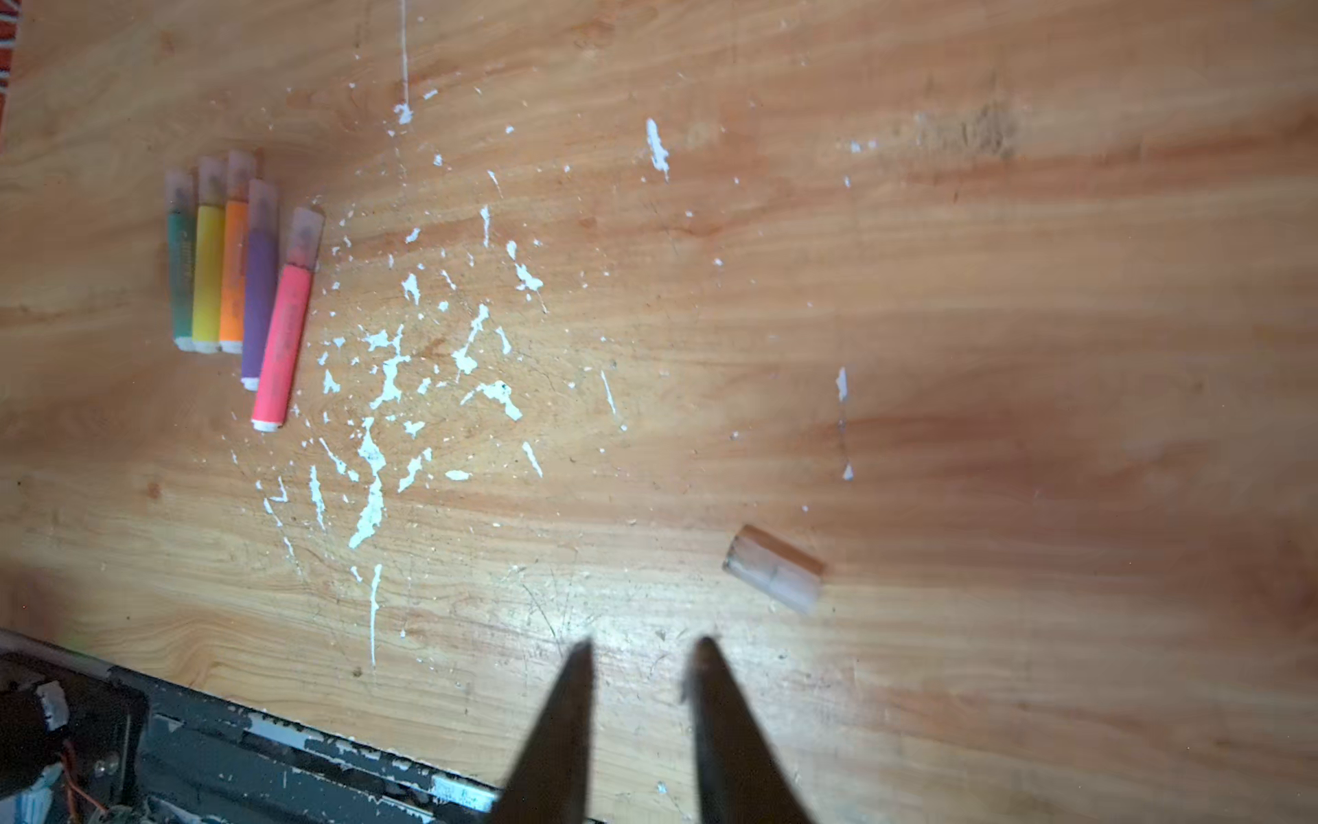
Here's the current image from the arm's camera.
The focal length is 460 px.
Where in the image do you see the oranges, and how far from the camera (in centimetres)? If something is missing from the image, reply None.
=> None
Locate the loose cap with one point. If something is missing from the image, reply None.
=> (774, 568)
Estimate the camera's range to the table @ (999, 285). Answer in centimetres. If something is missing from the image, reply None.
=> 17.5 cm
